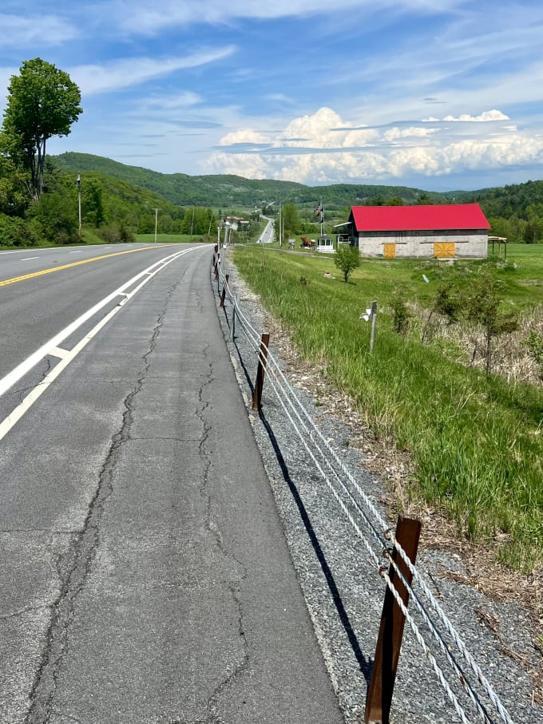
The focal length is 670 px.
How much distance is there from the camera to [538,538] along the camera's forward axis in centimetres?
478

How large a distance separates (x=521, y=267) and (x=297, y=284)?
151 feet

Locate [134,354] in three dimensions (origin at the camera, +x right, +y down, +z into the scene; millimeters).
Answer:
(-2295, -120, 11164)

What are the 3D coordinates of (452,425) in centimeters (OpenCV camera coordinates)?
(202, 71, 745)

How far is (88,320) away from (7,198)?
5389 centimetres

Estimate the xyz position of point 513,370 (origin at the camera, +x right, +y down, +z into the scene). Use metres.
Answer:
(6.15, 0.22, 16.97)

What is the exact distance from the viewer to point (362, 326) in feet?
58.3

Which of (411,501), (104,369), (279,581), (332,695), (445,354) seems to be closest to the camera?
(332,695)

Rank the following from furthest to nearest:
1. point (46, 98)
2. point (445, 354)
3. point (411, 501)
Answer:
1. point (46, 98)
2. point (445, 354)
3. point (411, 501)

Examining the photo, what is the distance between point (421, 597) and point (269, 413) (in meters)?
4.16

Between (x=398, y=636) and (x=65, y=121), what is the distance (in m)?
70.1

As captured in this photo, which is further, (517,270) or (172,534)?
(517,270)

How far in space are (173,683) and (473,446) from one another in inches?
171

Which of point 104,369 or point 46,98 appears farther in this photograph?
point 46,98

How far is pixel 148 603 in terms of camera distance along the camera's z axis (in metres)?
3.98

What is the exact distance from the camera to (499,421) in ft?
28.5

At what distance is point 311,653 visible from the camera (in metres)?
3.58

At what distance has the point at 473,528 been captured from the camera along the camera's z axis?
16.2 feet

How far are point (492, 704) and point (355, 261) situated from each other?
181ft

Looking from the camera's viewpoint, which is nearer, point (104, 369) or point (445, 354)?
point (104, 369)

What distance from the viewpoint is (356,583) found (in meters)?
4.30

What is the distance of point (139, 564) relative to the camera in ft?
14.6

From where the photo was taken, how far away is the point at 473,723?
10.2 ft
